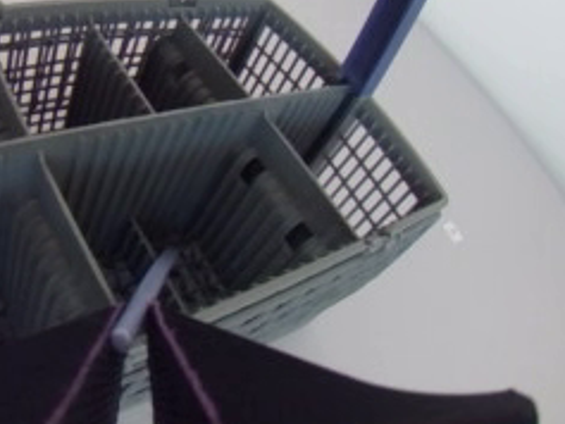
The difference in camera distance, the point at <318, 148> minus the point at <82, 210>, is 7.5 centimeters.
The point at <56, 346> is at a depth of 7.1 centimeters.
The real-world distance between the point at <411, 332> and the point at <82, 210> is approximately 23.9 centimeters.
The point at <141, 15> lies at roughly 24.0 centimeters from the camera.
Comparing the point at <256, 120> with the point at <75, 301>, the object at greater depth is the point at <256, 120>.
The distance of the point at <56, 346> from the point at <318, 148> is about 21.6 centimeters.
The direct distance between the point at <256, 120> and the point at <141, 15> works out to 7.8 centimeters.
